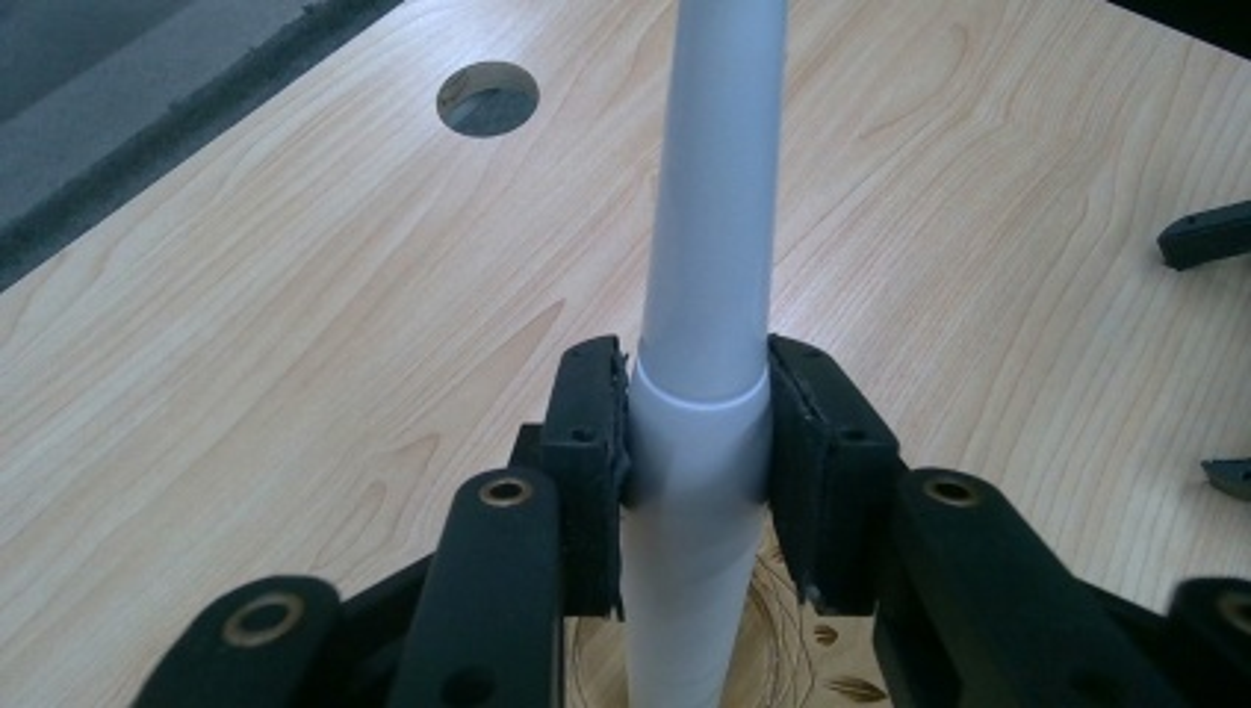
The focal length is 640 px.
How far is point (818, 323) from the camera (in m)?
0.254
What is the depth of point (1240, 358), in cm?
24.6
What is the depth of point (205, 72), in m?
1.113
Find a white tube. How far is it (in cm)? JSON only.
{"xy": [700, 373], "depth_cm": 8.7}
